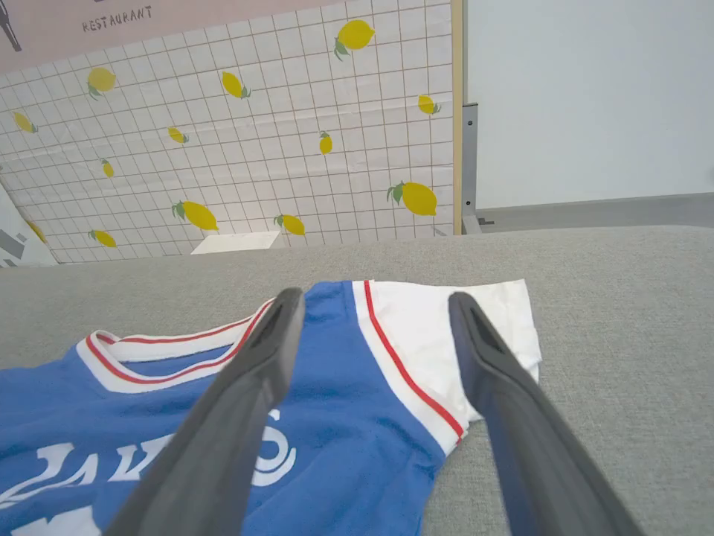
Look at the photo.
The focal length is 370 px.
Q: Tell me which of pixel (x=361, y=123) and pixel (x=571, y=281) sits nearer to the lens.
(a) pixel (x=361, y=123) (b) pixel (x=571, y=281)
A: b
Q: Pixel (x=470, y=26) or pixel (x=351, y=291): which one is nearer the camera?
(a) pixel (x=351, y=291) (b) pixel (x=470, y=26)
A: a
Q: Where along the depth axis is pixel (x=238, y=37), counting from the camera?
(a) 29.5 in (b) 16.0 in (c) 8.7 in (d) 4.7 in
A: a
